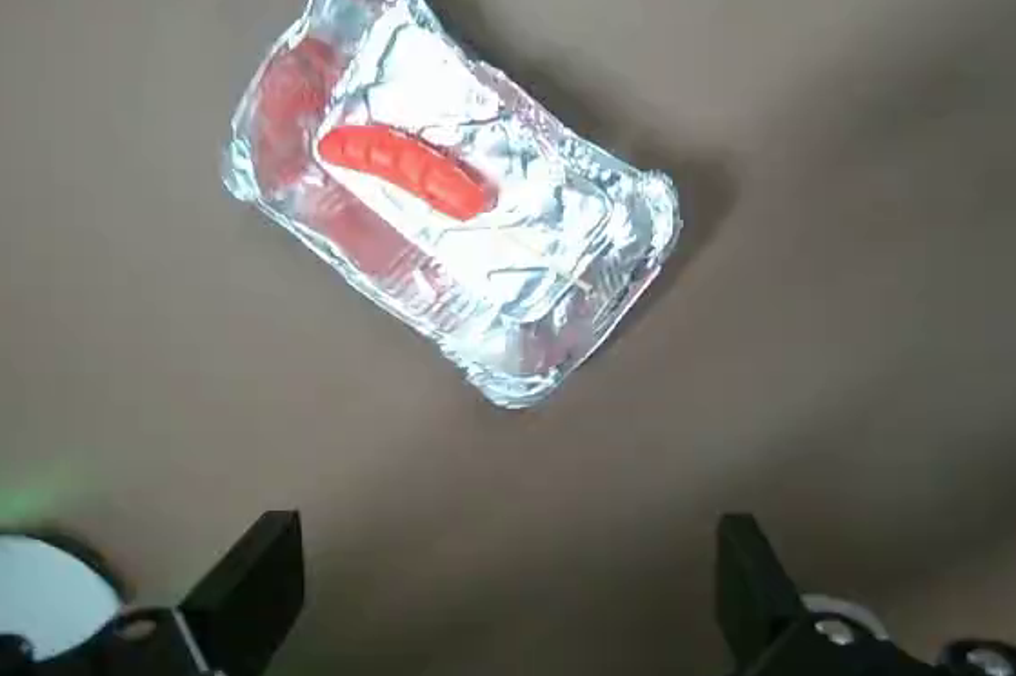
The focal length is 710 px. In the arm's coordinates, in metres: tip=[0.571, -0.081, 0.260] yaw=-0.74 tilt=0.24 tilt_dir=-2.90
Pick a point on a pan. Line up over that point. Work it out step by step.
Pan: pixel (567, 238)
Spot straight below the gripper: (604, 246)
Offset right in the picture ~ -0.021 m
Offset up in the picture ~ 0.002 m
Picture right, in the arm's axes = (cos(yaw), sin(yaw)) = (cos(-0.74), sin(-0.74)) = (0.738, -0.674)
Picture up, in the arm's axes = (-sin(yaw), cos(yaw)) = (0.674, 0.738)
Move = offset right * picture right + offset up * picture up = -0.021 * (0.738, -0.674) + 0.002 * (0.674, 0.738) = (-0.014, 0.016) m
New position = tip + move = (0.571, -0.081) + (-0.014, 0.016) = (0.557, -0.065) m
Distance to move = sqrt((-0.014)**2 + 0.016**2) = 0.021 m
Lined up already (within 0.02 m)? 0.021 >= 0.02, so no
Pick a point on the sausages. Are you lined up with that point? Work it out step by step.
Sausages: pixel (400, 171)
Spot straight below the gripper: (604, 246)
Offset right in the picture ~ -0.116 m
Offset up in the picture ~ 0.039 m
Picture right, in the arm's axes = (cos(yaw), sin(yaw)) = (cos(-0.74), sin(-0.74)) = (0.738, -0.674)
Picture up, in the arm's axes = (-sin(yaw), cos(yaw)) = (0.674, 0.738)
Move = offset right * picture right + offset up * picture up = -0.116 * (0.738, -0.674) + 0.039 * (0.674, 0.738) = (-0.059, 0.107) m
New position = tip + move = (0.571, -0.081) + (-0.059, 0.107) = (0.512, 0.026) m
Distance to move = sqrt((-0.059)**2 + 0.107**2) = 0.122 m
Lined up (within 0.02 m)? 0.122 >= 0.02, so no
